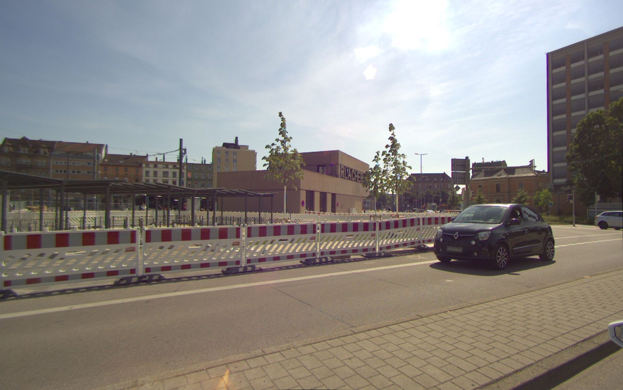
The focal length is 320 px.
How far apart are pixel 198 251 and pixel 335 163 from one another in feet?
87.4

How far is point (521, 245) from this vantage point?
26.5 feet

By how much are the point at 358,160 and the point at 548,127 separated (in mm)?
61641

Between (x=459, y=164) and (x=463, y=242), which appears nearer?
(x=463, y=242)

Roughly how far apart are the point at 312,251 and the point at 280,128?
8.05m

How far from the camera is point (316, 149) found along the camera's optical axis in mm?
36441

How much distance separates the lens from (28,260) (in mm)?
9612

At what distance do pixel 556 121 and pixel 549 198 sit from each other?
25.1m

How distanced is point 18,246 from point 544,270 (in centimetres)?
1038

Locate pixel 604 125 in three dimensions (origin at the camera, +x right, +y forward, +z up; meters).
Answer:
(41.25, 45.36, 9.71)

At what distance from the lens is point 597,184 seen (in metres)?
47.6

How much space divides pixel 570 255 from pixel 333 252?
6845mm

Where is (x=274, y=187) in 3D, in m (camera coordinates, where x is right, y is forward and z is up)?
(-3.42, 28.04, 0.85)

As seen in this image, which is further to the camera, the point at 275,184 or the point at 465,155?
the point at 465,155

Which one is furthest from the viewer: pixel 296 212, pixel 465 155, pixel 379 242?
pixel 465 155

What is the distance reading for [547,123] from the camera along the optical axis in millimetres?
76928

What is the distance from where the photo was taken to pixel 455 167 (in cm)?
3025

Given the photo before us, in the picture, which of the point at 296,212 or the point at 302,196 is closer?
the point at 296,212

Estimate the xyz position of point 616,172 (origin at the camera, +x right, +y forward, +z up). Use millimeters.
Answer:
(40979, 43221, 3219)

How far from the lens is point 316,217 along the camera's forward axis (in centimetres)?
2389

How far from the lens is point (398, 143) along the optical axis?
17.4m

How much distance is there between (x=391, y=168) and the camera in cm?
1668

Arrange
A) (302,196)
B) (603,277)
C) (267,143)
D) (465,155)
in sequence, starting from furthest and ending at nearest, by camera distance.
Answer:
(465,155), (302,196), (267,143), (603,277)
